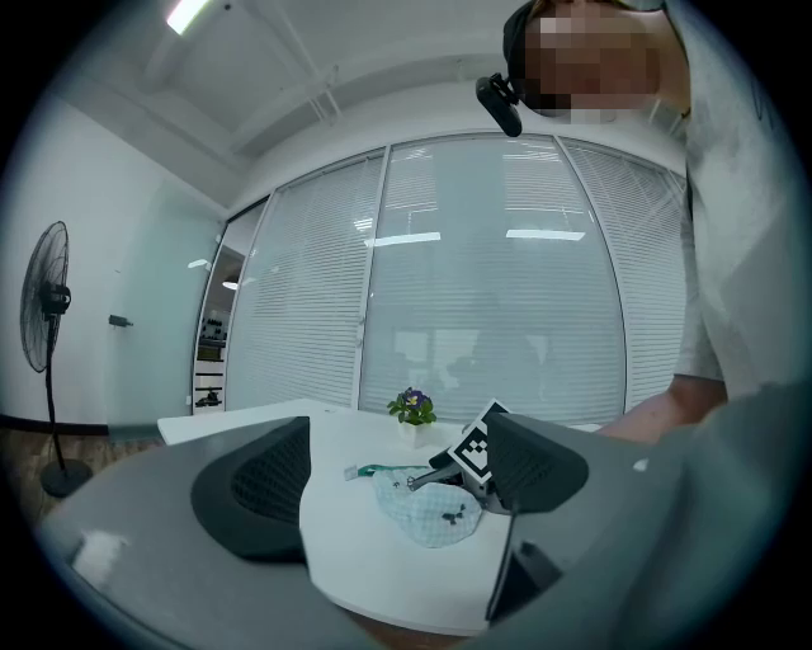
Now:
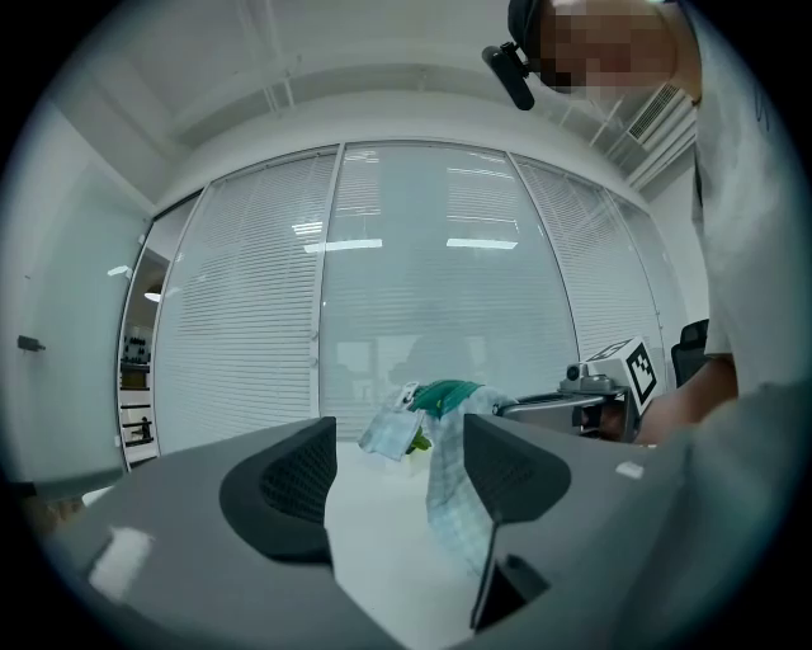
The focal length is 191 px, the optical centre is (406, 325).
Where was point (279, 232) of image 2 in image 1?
[337, 230]
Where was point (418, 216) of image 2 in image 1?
[460, 210]
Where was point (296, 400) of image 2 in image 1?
[342, 378]
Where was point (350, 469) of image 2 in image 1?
[372, 433]
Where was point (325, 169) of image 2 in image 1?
[375, 171]
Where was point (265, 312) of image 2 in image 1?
[325, 300]
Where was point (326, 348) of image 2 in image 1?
[373, 335]
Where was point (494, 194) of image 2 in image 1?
[541, 182]
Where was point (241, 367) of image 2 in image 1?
[303, 343]
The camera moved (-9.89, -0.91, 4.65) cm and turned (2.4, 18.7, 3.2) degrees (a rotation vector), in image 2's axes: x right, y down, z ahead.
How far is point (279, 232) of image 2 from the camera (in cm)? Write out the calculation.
In image 1: (337, 230)
Lens distortion: too large to triangulate
Estimated depth ≈ 74.8 cm
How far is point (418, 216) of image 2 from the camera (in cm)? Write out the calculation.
In image 1: (460, 210)
Lens distortion: too large to triangulate
Estimated depth ≈ 77.5 cm
